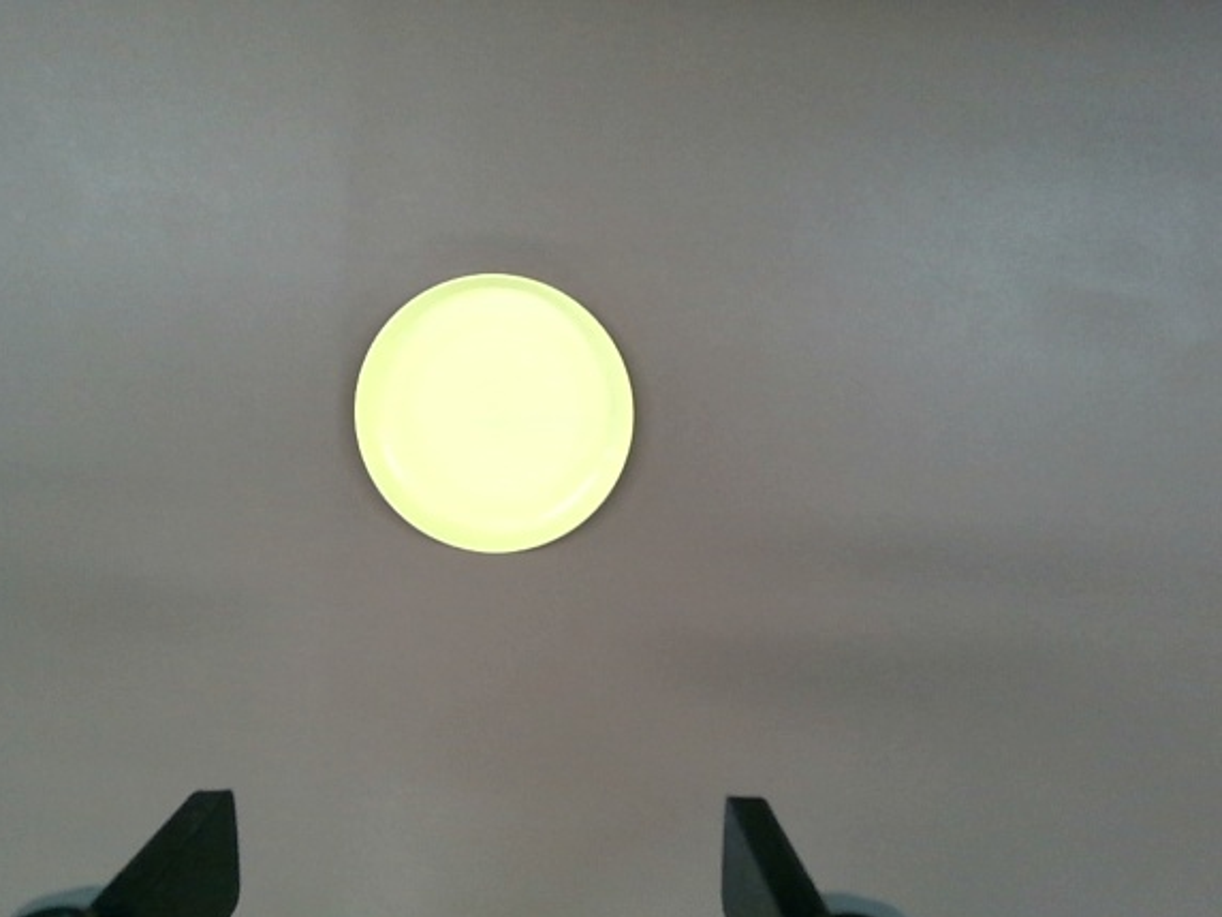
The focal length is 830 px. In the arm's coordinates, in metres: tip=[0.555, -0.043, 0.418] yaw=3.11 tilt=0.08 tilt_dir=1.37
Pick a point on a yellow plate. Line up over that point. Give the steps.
Yellow plate: at (494, 413)
Going straight down, the gripper lands at: (530, 484)
Offset right in the image ≈ -0.023 m
Offset up in the image ≈ 0.048 m
Image right, in the arm's axes = (cos(yaw), sin(yaw)) = (cos(3.11), sin(3.11)) = (-1.000, 0.032)
Image up, in the arm's axes = (-sin(yaw), cos(yaw)) = (-0.032, -1.000)
Move = offset right × image right + offset up × image up = -0.023 × (-1.000, 0.032) + 0.048 × (-0.032, -1.000) = (0.021, -0.049) m
Target = tip + move = (0.555, -0.043) + (0.021, -0.049) = (0.576, -0.092) m
Distance to move = √(0.021² + (-0.049)²) = 0.053 m
Lined up to begin with (within 0.02 m)? 0.053 ≥ 0.02, so no
